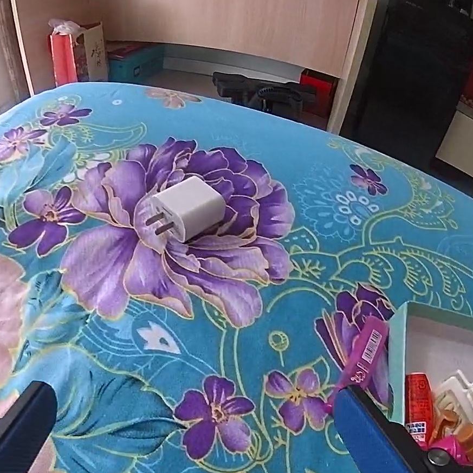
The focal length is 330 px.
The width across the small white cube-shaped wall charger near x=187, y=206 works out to 2 inches.
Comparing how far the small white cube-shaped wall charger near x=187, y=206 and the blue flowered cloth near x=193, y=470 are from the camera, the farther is the small white cube-shaped wall charger.
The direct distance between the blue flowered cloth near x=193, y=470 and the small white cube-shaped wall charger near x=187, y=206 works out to 7 inches.
